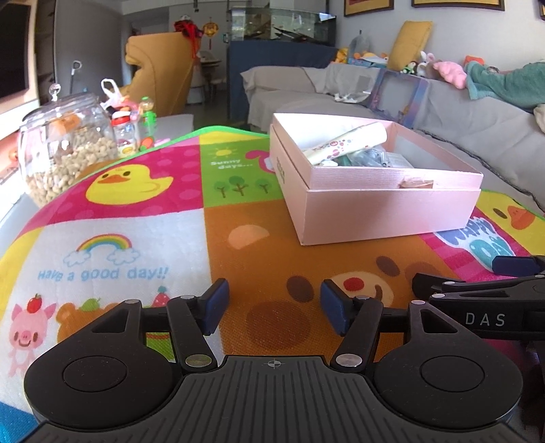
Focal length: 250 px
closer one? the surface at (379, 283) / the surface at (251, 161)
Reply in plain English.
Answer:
Out of the surface at (379, 283) and the surface at (251, 161), closest to the camera is the surface at (379, 283).
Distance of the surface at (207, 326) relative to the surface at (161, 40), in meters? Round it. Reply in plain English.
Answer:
Between the surface at (161, 40) and the surface at (207, 326), the distance is 1.99 m.
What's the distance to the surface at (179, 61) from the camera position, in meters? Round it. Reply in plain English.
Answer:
Along the camera's viewing axis, the surface at (179, 61) is 1.54 m out.
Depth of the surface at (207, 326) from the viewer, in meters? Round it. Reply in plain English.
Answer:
The depth at the surface at (207, 326) is 0.10 m.
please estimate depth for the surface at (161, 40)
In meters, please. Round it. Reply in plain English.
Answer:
The estimated depth of the surface at (161, 40) from the camera is 1.34 m.
